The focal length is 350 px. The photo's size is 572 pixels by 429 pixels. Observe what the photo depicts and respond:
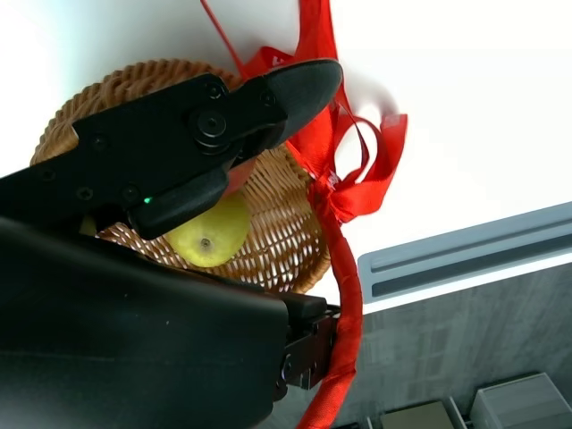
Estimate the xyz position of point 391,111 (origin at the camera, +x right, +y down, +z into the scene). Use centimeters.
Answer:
(7.8, -8.1, 26.9)

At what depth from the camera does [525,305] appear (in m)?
1.487

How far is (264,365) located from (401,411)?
2.394m

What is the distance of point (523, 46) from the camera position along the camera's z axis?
254 mm

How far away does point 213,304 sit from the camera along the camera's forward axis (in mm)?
71

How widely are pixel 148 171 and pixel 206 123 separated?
0.67 inches

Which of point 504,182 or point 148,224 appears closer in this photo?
point 148,224

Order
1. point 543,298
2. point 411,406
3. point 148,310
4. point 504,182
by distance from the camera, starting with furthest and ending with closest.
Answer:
point 411,406
point 543,298
point 504,182
point 148,310

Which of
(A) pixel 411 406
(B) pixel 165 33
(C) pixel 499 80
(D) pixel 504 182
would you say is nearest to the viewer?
(B) pixel 165 33

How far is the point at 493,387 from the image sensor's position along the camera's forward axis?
1.959m

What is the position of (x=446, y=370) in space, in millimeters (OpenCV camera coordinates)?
(800, 779, 1771)

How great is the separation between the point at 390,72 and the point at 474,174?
13.8 centimetres

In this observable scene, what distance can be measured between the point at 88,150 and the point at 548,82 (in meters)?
0.333

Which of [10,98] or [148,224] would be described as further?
[10,98]

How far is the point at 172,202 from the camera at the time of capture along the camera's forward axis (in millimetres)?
80

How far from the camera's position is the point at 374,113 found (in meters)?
0.267

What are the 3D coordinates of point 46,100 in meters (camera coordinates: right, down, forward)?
(-0.156, -0.075, 0.224)

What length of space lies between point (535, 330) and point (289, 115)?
2.028m

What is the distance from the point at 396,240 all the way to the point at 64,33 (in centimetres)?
31.6

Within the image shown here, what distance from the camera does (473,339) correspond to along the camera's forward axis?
160.6cm

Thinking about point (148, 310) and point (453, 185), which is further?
point (453, 185)

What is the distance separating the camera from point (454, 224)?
0.358 metres

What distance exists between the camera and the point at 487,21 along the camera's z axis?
0.239 m
